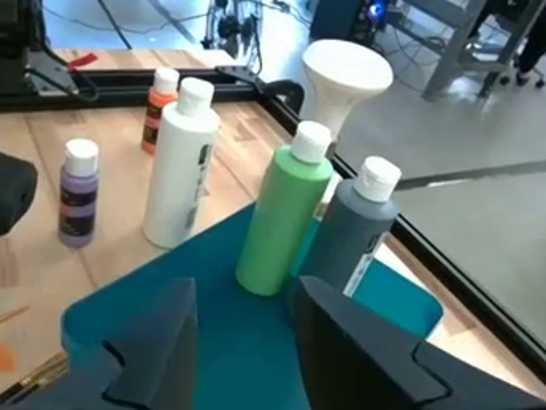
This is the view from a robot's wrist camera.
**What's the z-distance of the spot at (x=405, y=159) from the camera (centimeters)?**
about 271.8 centimeters

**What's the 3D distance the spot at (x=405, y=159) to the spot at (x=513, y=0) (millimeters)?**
about 1576 millimeters

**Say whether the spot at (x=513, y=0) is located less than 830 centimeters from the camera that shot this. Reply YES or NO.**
YES

